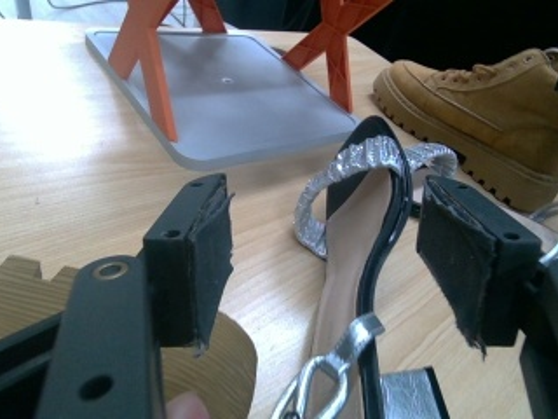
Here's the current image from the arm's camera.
> I'd like the distance from the camera to point (122, 320).
Options: 3.3 centimetres | 6.2 centimetres
6.2 centimetres
> Point (499, 266) and point (262, 390): which of them is farther from the lens?
Options: point (262, 390) | point (499, 266)
point (262, 390)
> the camera and point (483, 306) less than 10 centimetres apart?
Options: Yes | No
Yes
